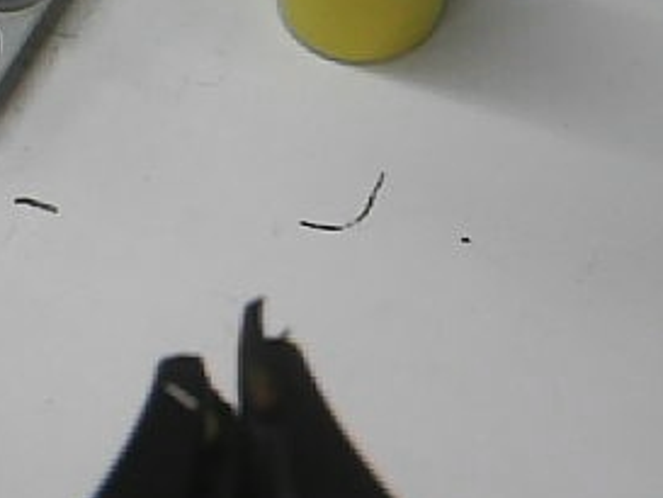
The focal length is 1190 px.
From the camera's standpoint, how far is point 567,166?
433 millimetres

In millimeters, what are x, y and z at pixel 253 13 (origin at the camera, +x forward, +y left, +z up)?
(451, 29, 90)

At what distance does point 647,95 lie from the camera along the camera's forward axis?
1.480 ft

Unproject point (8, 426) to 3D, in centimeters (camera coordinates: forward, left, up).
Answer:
(36.7, 9.9, -5.4)

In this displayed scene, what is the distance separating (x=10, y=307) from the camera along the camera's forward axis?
38.5cm

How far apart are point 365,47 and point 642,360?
0.465 feet

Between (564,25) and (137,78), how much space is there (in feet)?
0.541

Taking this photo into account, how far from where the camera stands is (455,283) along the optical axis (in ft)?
1.332

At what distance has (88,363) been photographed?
14.94 inches

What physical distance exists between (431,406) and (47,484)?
0.393 ft

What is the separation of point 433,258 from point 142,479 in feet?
1.066

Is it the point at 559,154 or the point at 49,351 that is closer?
the point at 49,351

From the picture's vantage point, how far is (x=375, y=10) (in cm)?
41.7

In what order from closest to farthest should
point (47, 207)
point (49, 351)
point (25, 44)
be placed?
point (49, 351)
point (47, 207)
point (25, 44)

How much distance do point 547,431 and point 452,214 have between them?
0.078 m

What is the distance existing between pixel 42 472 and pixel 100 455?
0.70 inches

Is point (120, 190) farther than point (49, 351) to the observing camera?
Yes

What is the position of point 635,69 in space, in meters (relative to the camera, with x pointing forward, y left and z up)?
(0.457, -0.113, 0.068)

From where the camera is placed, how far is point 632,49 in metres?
0.461

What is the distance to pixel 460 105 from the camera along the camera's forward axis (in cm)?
44.0

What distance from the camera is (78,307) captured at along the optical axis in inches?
15.26

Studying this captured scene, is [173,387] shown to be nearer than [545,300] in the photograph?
Yes

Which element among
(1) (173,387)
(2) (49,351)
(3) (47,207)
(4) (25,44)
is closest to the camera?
(1) (173,387)
